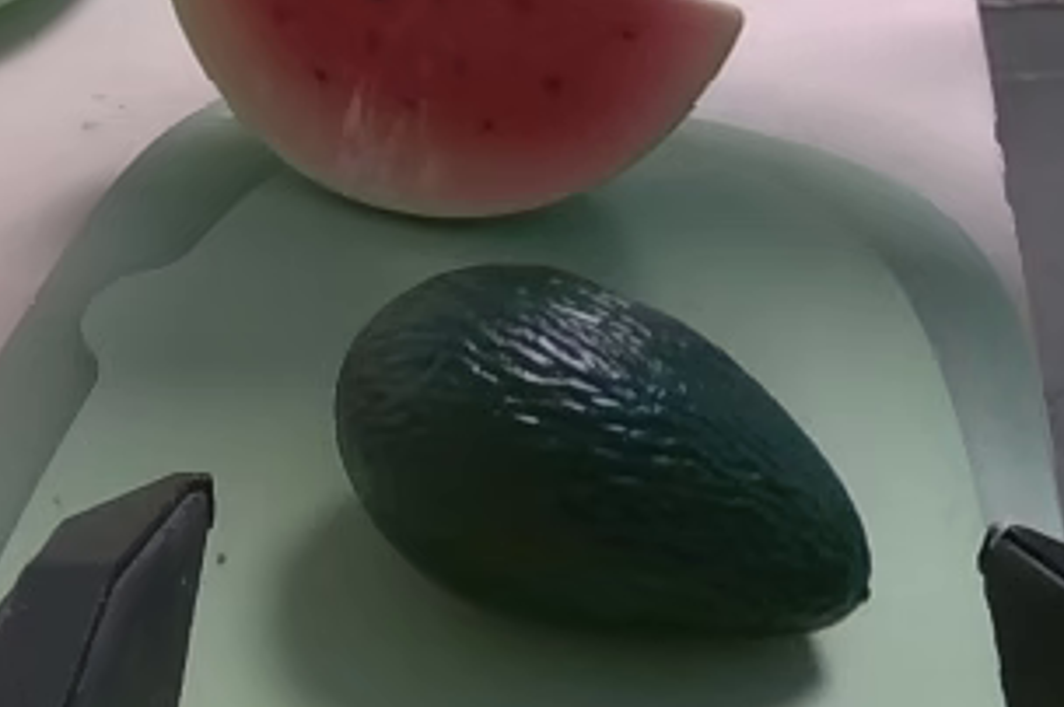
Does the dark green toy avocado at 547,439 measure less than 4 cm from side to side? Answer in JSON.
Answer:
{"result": false}
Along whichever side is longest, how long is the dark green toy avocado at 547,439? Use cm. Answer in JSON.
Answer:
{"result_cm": 10}
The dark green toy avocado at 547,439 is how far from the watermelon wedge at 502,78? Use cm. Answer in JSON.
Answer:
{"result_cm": 11}
